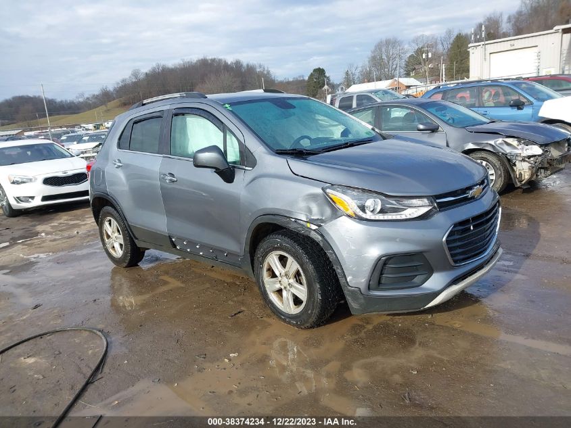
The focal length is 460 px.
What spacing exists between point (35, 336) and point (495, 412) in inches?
144

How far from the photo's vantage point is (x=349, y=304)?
3.20 metres

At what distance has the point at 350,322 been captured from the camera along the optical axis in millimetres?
3633

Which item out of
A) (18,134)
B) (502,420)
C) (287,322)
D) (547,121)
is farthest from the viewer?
(18,134)

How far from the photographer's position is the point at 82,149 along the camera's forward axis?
784 inches

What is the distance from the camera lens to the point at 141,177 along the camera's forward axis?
471 cm

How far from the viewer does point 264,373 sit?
3078mm

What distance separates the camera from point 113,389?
309 centimetres

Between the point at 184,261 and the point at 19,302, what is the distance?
1.82 metres

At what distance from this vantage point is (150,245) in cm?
492

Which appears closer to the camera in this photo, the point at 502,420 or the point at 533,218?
the point at 502,420

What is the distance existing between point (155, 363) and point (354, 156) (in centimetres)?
217

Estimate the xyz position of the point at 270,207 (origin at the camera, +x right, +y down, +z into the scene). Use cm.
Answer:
(-12, -5, 345)

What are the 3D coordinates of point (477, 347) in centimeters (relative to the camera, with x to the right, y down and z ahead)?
(132, 92, 313)

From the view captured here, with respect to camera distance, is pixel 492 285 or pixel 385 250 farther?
pixel 492 285

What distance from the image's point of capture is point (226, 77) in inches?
1860

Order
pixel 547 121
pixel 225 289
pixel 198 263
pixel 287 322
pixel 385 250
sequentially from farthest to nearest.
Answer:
pixel 547 121
pixel 198 263
pixel 225 289
pixel 287 322
pixel 385 250

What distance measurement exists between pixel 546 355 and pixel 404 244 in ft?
3.82

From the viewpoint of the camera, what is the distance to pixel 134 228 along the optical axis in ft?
16.4

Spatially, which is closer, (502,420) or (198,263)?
(502,420)

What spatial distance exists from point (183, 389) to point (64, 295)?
264 cm

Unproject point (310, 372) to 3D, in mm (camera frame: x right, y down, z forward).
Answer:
(164, 1053, 3027)

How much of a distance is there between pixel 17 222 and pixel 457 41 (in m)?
83.3
